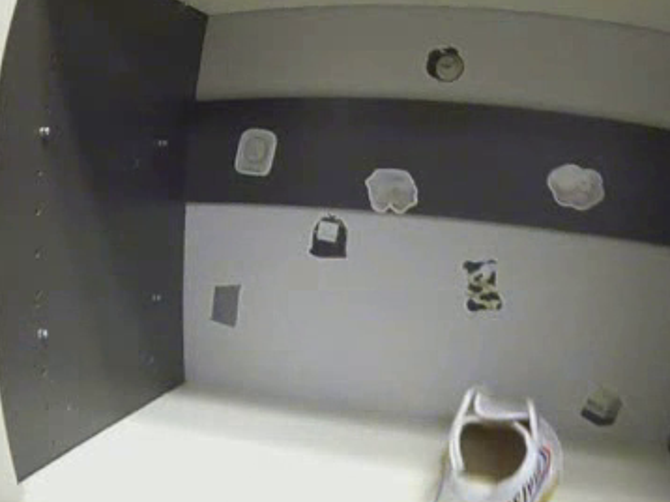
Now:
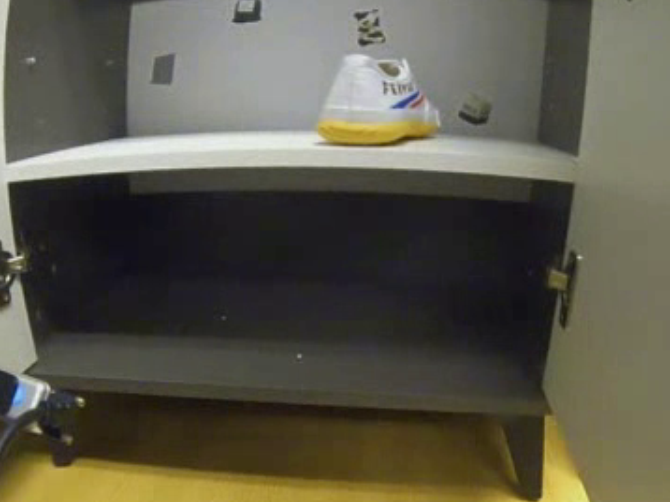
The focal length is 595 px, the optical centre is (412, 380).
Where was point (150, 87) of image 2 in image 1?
[210, 327]
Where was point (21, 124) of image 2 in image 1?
[34, 424]
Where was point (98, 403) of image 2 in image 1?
out of view
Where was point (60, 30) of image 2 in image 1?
[80, 276]
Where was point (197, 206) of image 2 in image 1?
hidden
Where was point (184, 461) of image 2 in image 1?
out of view
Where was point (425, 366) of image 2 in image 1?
out of view
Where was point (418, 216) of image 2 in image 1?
out of view
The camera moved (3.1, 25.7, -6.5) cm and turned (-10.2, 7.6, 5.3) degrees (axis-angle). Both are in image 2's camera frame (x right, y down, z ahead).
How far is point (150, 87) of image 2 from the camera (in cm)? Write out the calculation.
In image 1: (210, 327)
Lens distortion: too large to triangulate
Depth by eye ≈ 58.3 cm
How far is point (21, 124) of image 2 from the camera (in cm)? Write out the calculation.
In image 1: (34, 424)
Lens distortion: too large to triangulate
Depth by eye ≈ 39.5 cm
